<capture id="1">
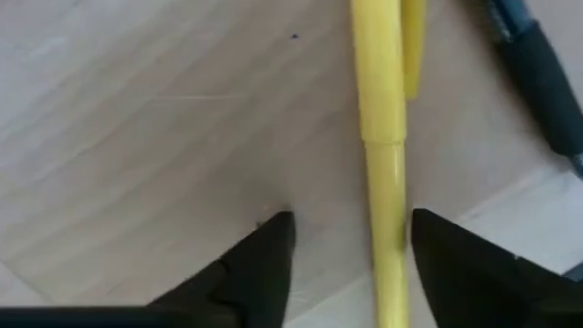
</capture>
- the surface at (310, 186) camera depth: 0.088 meters
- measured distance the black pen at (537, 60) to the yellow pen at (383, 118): 0.035 meters
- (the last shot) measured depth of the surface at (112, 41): 0.078 meters
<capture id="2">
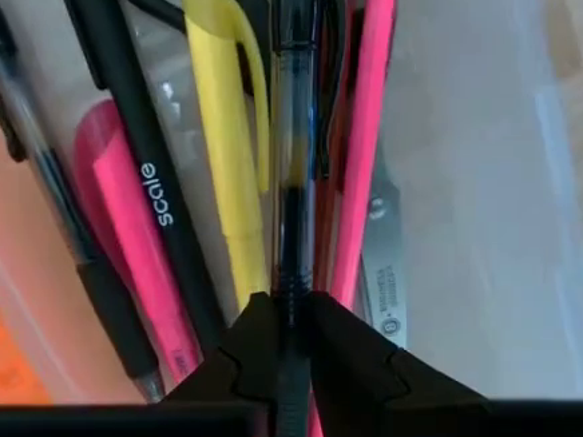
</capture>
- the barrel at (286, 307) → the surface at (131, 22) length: 0.084 meters
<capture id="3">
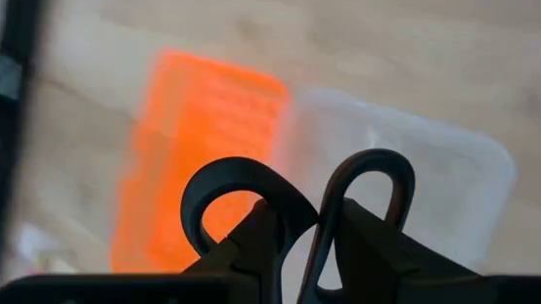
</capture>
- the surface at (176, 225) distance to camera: 0.290 meters
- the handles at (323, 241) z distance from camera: 0.101 meters
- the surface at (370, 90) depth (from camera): 0.214 meters
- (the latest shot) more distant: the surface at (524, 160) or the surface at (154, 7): the surface at (154, 7)
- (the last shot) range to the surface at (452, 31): 0.191 meters
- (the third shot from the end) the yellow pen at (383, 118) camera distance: 0.078 meters
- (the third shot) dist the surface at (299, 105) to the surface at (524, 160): 0.142 meters
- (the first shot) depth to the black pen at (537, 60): 0.076 meters
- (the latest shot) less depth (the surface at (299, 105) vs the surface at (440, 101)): the surface at (440, 101)
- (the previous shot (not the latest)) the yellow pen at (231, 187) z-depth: 0.114 meters
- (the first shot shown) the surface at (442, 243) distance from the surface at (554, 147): 0.037 meters
